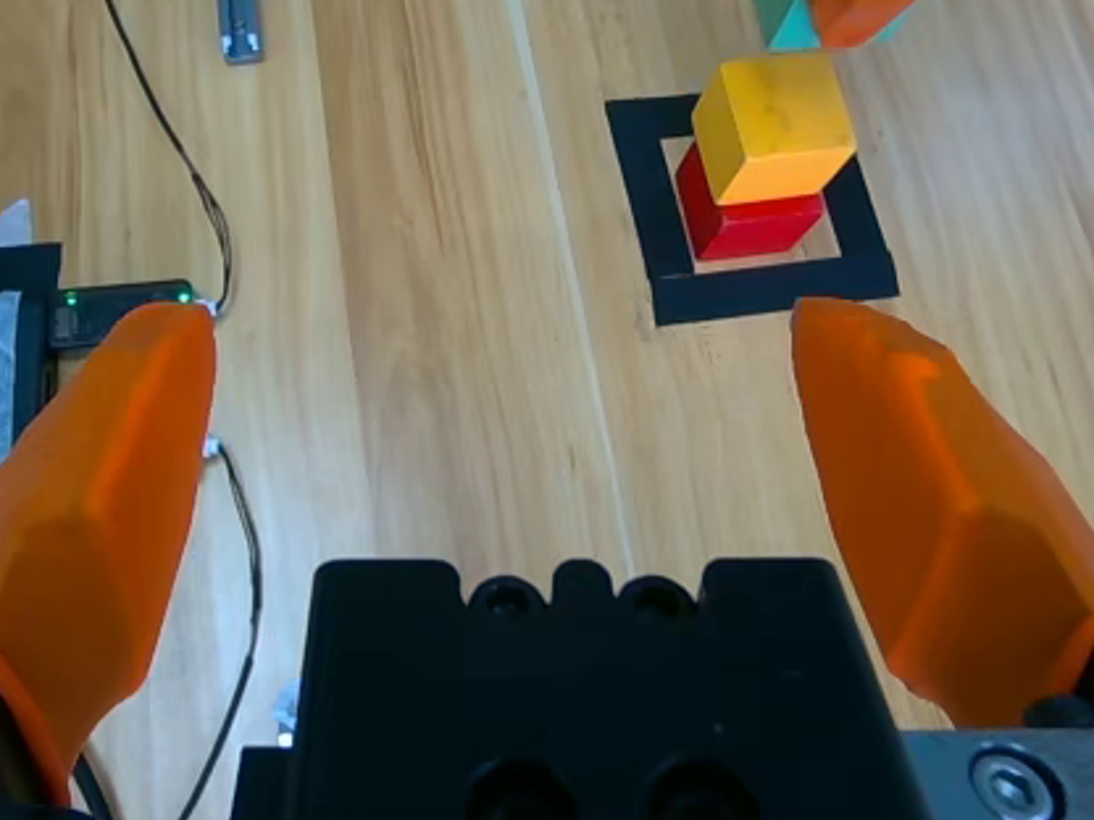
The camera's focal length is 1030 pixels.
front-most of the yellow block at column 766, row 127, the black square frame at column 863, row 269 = yellow block
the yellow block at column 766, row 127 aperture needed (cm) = 5.2
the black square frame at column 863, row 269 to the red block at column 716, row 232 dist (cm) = 7.4
